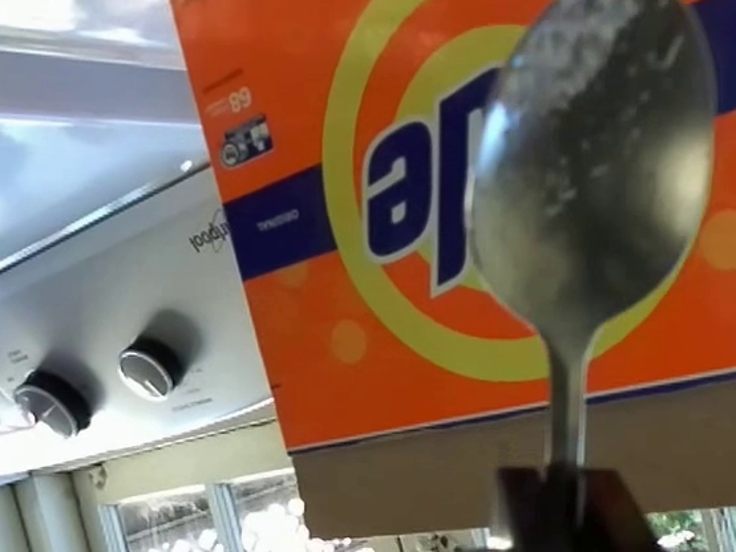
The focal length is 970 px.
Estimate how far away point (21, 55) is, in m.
0.417
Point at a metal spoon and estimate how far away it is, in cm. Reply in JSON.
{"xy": [591, 181], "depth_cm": 14.3}
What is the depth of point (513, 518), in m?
0.151
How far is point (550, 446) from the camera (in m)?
0.164
